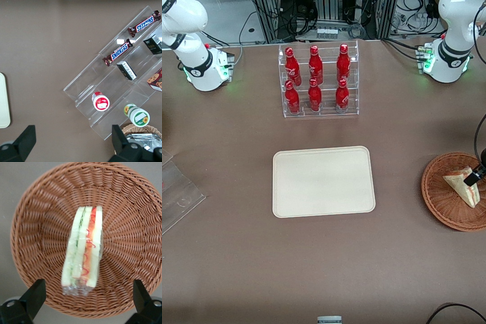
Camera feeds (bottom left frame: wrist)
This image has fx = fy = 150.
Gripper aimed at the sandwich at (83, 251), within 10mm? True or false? false
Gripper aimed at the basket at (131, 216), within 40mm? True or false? false
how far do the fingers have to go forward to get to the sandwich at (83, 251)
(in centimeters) 6.4
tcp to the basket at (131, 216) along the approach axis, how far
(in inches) 6.0
